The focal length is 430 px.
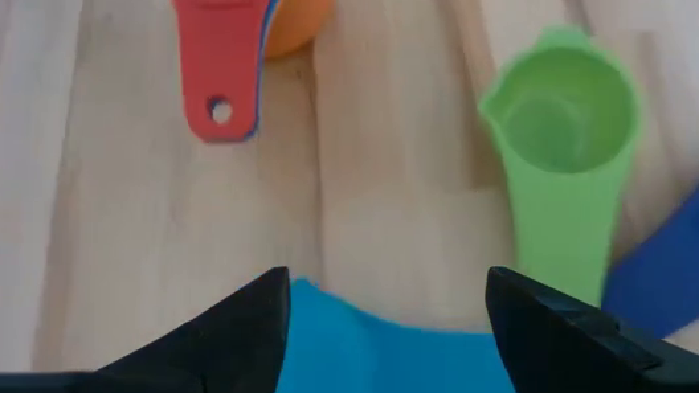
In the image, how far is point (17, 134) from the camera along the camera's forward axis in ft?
0.787

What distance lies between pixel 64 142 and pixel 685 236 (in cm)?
30.2

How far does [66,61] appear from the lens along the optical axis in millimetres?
253

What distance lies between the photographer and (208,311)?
0.256 ft

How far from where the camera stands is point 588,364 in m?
0.068

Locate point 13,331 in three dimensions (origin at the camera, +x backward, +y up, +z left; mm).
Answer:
(-203, -65, 160)

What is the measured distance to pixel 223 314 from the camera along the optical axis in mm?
76

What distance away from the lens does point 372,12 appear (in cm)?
24.3

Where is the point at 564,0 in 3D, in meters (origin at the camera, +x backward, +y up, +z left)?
(-0.234, 0.106, -0.117)

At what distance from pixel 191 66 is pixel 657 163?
21.4 cm

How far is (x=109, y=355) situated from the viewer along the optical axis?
19.6 centimetres

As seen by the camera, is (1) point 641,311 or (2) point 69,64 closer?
(1) point 641,311

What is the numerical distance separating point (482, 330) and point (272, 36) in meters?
0.171

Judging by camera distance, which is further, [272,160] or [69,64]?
[69,64]

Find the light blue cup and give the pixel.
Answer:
(371, 364)

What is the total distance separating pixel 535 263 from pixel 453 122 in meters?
0.081

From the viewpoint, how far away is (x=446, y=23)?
0.774 feet

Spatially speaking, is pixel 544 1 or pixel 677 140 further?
pixel 544 1
